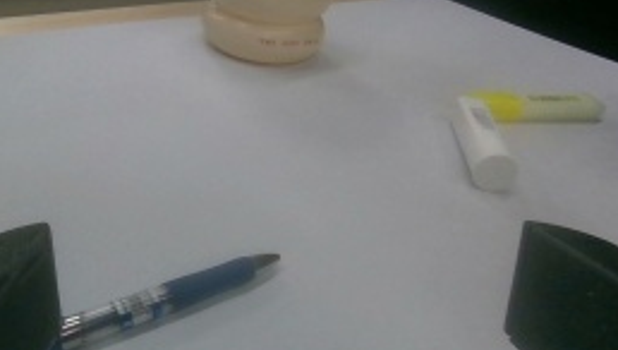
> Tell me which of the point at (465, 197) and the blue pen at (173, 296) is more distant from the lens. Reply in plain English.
The point at (465, 197), it's more distant.
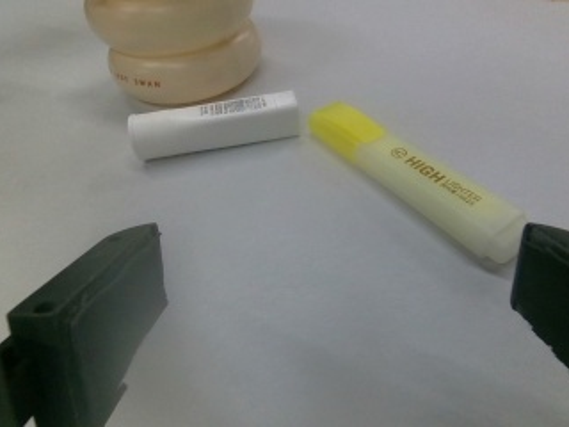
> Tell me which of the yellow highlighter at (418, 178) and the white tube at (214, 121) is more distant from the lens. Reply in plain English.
The white tube, it's more distant.
